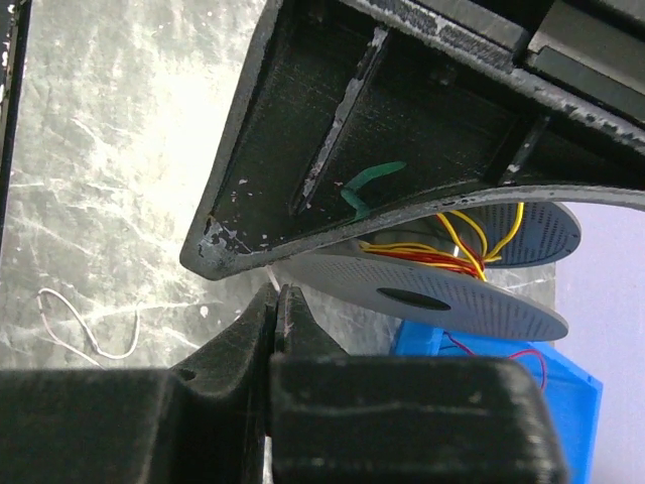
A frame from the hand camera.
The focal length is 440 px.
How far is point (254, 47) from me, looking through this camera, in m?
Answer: 0.094 meters
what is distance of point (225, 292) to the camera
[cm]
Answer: 34.1 centimeters
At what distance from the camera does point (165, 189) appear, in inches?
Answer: 12.4 inches
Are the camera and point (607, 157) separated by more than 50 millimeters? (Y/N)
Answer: Y
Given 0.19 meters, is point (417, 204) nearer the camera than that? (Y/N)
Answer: Y
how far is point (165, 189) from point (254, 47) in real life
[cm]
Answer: 24.2 centimeters
